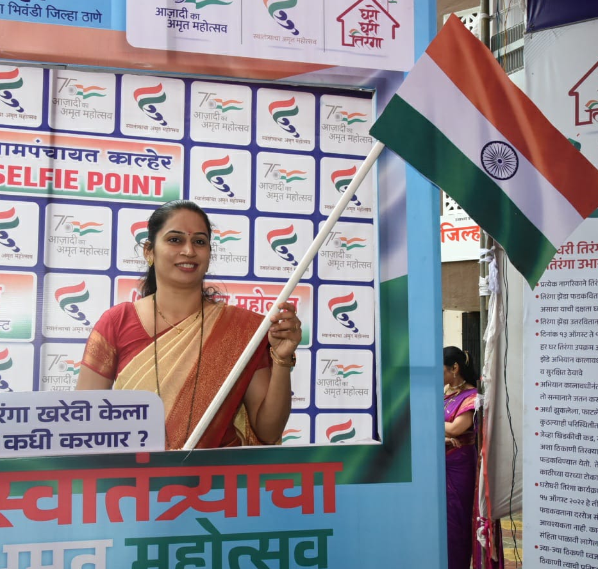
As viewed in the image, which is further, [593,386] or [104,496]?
[593,386]

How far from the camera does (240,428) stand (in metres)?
2.63

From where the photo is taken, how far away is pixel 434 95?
2.54 m

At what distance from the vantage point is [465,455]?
4843 millimetres

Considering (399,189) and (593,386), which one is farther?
(593,386)

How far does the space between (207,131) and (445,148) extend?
0.81 meters

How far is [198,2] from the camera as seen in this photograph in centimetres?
263

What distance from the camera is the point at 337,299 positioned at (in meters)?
2.73

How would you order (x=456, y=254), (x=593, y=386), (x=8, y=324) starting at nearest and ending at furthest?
(x=8, y=324) < (x=593, y=386) < (x=456, y=254)

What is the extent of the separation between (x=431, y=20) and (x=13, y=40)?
151 cm

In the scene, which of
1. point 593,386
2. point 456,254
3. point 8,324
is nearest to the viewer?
point 8,324

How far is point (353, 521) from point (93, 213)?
141cm

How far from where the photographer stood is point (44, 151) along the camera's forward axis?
248 centimetres

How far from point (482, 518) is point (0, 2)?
135 inches

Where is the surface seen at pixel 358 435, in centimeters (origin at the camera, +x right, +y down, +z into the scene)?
(21, 54, 273)

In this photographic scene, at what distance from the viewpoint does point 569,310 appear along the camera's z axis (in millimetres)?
3914

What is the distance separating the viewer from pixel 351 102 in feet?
9.15

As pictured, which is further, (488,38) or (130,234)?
(488,38)

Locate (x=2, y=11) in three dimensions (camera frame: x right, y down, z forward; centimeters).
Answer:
(-96, -88, 246)

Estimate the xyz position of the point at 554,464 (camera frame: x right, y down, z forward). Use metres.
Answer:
(1.32, 0.93, 3.93)

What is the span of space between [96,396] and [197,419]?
0.34m

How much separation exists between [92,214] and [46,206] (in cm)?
15

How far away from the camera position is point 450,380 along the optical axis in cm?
498
